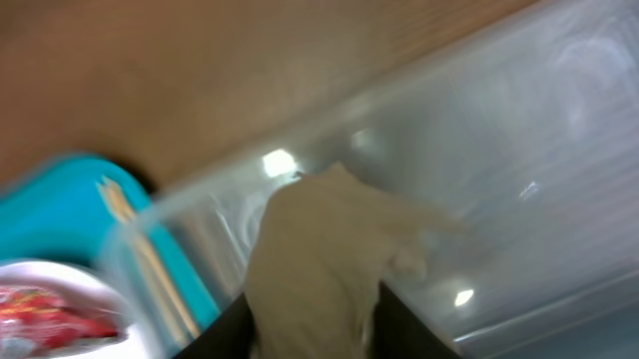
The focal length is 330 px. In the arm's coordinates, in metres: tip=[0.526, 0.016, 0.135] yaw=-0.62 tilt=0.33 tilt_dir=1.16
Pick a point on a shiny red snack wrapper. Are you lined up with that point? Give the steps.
Shiny red snack wrapper: at (43, 325)
Spot straight below the gripper: (331, 207)
Offset right in the picture ≈ -0.210 m
Offset up in the picture ≈ -0.088 m
Picture right, in the arm's axes = (cos(yaw), sin(yaw)) = (cos(-0.62), sin(-0.62)) = (0.814, -0.581)
Picture up, in the arm's axes = (-sin(yaw), cos(yaw)) = (0.581, 0.814)
Move = offset right × picture right + offset up × picture up = -0.210 × (0.814, -0.581) + (-0.088) × (0.581, 0.814) = (-0.222, 0.050) m
New position = tip + move = (0.526, 0.016) + (-0.222, 0.050) = (0.304, 0.066) m
Distance to move = √((-0.222)² + 0.050²) = 0.228 m
Lined up (within 0.02 m)? 0.228 ≥ 0.02, so no
